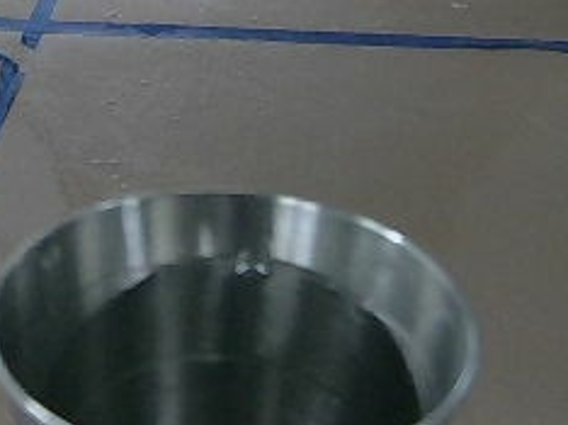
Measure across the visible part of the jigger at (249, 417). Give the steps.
Real span ~ 4.0 cm
Opposite edges: (15, 417), (447, 417)
Span in pixels = 447 - 15 = 432 px
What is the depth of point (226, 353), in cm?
14.5
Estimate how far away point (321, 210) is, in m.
0.140
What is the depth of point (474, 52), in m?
0.519
